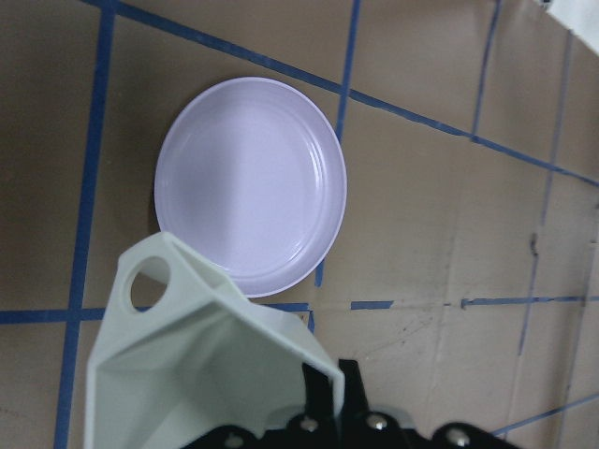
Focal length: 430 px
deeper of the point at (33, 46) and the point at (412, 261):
The point at (412, 261).
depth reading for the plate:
404 mm.
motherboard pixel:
Not in this picture.
